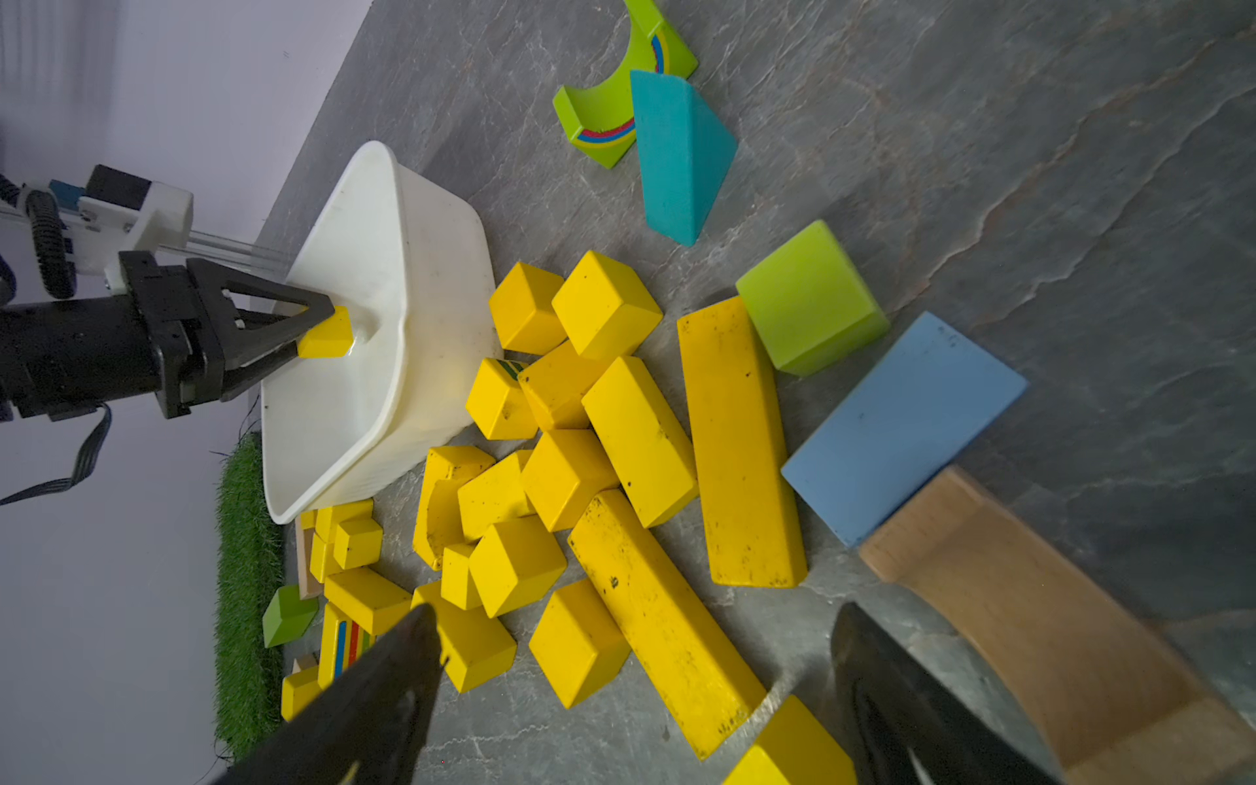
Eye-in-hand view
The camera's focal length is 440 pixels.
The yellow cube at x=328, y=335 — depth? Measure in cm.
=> 31.3
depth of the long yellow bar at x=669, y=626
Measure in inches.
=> 6.4
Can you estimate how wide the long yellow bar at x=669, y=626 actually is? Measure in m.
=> 0.032
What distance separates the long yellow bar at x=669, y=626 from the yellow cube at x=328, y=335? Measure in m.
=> 0.297
